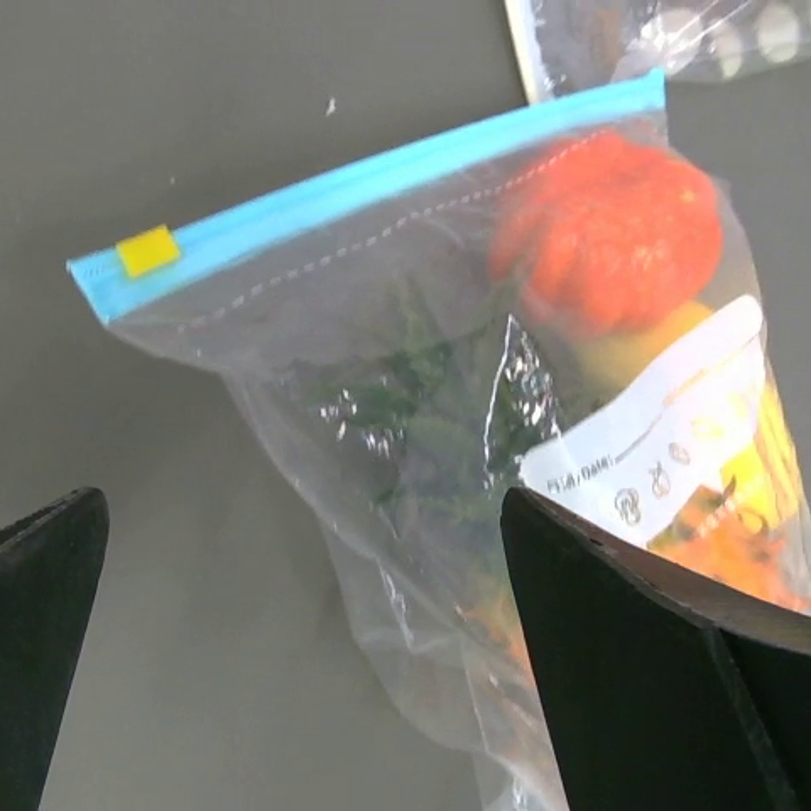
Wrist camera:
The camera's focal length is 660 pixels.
Is the white label at x=641, y=443 left or right of the gripper, and by how much? Use a full sentence.
The lateral offset of the white label at x=641, y=443 from the gripper fingertips is 9.6 centimetres to the right.

How much more must the gripper move forward for its fingers to be level with the yellow fruit at x=649, y=347? Use a full sentence.
To be level with the yellow fruit at x=649, y=347, the gripper must still advance 7.1 centimetres.

Advance the TCP 2 centimetres along its approach direction: would it remain short of the white label at x=641, y=443?
Yes.

Is the orange fruit at x=607, y=228 less than 7.7 centimetres away from the gripper tips or not?
No.

In this wrist-cam shot, is the yellow fruit at x=649, y=347 on the left or the right side of the fingers? Use a full sentence.
Relative to the end effector, the yellow fruit at x=649, y=347 falls on the right.

